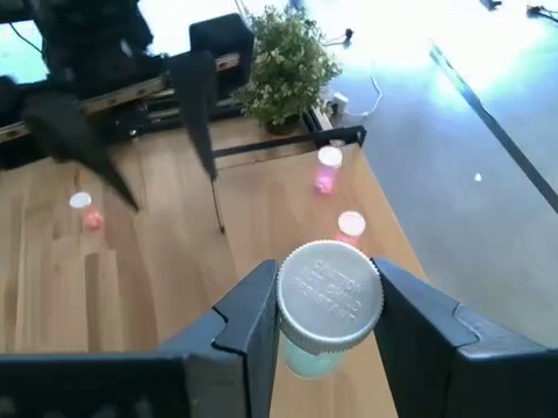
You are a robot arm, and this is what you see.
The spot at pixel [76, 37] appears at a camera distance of 23.3 cm.
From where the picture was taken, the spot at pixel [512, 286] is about 144.7 cm away.
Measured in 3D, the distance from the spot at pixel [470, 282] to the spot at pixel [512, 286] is 17.1 cm.
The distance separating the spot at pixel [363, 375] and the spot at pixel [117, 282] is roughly 36.7 cm.
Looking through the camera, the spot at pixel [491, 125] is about 192.8 cm away.
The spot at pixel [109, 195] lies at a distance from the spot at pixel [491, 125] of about 195.0 cm.
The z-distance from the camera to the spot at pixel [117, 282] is 54.1 cm.
